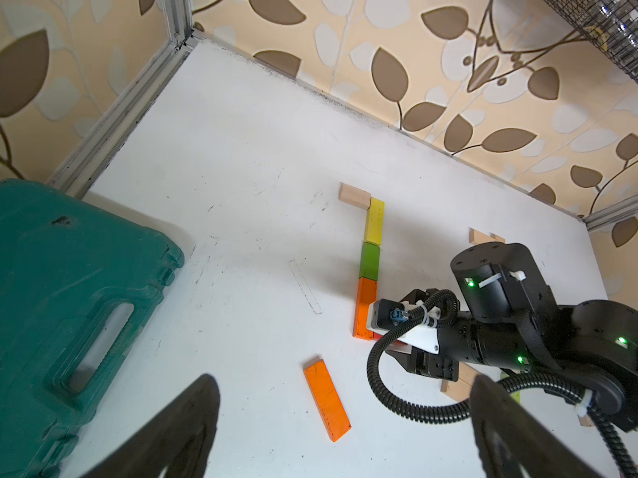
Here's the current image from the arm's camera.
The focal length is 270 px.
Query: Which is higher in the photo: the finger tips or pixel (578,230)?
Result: pixel (578,230)
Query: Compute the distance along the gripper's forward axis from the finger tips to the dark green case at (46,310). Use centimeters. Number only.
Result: 13.5
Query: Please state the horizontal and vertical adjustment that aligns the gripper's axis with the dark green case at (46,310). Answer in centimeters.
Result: left 28.4 / down 8.3
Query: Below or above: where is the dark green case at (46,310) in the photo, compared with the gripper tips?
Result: above
